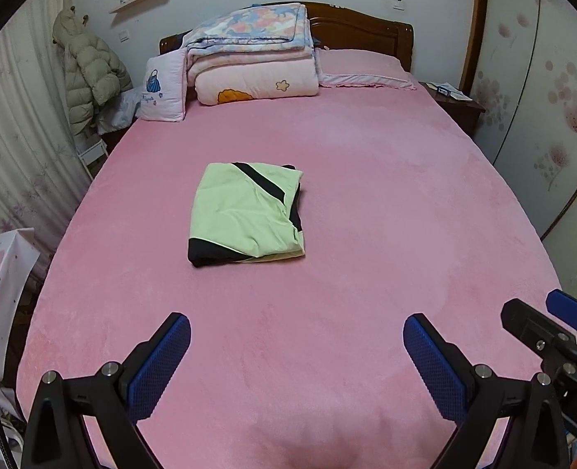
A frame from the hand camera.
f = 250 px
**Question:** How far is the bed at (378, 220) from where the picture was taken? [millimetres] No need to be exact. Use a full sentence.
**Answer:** The distance from the camera to the bed at (378, 220) is 621 millimetres.

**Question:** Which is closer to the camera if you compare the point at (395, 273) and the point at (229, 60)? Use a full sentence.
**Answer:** Of the point at (395, 273) and the point at (229, 60), the lower depth value goes to the point at (395, 273).

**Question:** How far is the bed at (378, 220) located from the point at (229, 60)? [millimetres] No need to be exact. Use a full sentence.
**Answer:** The segment joining the bed at (378, 220) and the point at (229, 60) has a length of 1024 millimetres.

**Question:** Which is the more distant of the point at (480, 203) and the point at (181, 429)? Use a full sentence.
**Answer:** Of the point at (480, 203) and the point at (181, 429), the one farther from the camera is the point at (480, 203).

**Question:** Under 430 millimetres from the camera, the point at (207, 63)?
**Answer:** nope

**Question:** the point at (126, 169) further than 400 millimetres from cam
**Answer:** yep

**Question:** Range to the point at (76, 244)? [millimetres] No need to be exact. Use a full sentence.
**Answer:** The depth of the point at (76, 244) is 650 millimetres.

